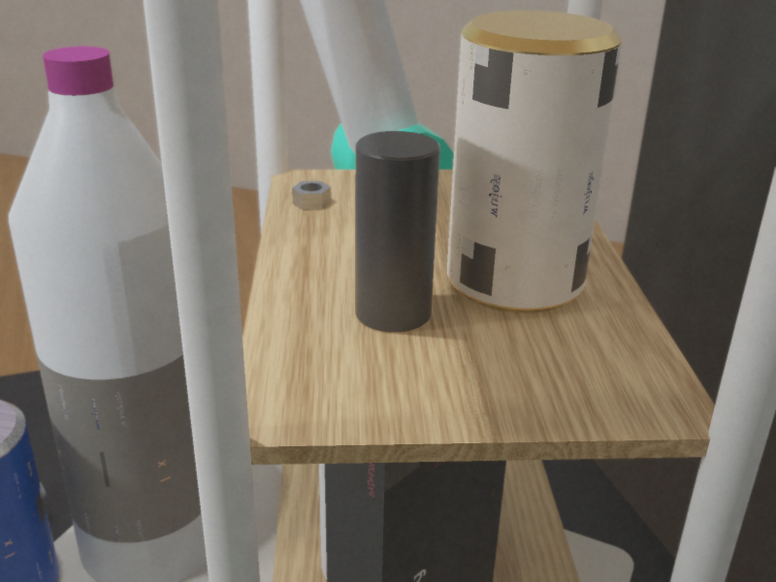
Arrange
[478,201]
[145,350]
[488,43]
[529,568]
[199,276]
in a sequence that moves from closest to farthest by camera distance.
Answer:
1. [199,276]
2. [488,43]
3. [478,201]
4. [145,350]
5. [529,568]

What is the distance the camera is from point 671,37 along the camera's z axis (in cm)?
75.8

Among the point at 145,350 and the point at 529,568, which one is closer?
the point at 145,350

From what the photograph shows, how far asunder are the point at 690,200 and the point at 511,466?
31.5cm

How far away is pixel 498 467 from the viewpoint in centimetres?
44.3

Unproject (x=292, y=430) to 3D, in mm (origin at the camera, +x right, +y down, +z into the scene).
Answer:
(-35, 51, 312)

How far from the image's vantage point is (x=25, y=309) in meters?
2.25

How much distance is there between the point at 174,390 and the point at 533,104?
250 millimetres

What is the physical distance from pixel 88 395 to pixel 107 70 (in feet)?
0.54

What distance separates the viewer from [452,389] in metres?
0.34

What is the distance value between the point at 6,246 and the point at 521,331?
2.51 meters

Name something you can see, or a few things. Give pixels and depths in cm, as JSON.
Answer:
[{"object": "bottle", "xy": [109, 329], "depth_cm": 42.8}, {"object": "can", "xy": [529, 155], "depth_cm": 34.9}]

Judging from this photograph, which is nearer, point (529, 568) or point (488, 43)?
point (488, 43)

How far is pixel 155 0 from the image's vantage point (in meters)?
0.22

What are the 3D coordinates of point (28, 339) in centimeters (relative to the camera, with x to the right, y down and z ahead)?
(-89.4, 11.9, 213.1)

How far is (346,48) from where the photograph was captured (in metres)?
0.57

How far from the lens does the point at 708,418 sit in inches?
12.72

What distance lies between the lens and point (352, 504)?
390mm
